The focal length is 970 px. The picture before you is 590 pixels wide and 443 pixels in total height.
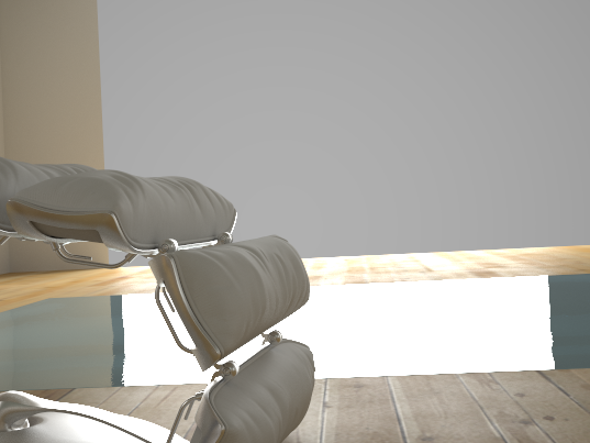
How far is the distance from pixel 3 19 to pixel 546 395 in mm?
6258

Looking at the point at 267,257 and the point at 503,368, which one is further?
the point at 503,368

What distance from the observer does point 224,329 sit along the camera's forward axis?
101 cm

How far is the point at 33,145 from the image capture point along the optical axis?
710 cm

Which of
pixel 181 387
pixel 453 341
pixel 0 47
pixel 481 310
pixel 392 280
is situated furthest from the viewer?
pixel 0 47

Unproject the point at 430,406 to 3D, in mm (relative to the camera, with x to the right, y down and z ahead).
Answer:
(225, 308, 1644)

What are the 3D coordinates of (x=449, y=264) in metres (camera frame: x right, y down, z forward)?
(0.87, 0.24, 5.48)

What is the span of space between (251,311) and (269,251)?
249 mm

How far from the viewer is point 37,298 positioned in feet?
14.7

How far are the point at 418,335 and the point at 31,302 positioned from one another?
2.25 meters

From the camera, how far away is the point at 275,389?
1.23 meters

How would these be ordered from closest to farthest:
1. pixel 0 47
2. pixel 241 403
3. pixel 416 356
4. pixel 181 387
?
pixel 241 403 < pixel 181 387 < pixel 416 356 < pixel 0 47

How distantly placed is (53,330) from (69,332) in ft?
0.37

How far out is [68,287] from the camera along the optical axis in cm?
514

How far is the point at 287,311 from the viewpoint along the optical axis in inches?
52.9

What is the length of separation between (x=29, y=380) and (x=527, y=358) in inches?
42.1

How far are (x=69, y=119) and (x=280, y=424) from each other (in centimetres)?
620

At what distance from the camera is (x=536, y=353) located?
215 cm

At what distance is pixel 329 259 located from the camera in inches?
261

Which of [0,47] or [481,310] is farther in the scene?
[0,47]

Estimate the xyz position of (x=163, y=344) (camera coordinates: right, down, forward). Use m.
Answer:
(-0.35, 0.33, 2.61)

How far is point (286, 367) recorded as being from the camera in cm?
135

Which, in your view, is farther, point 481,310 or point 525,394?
point 481,310
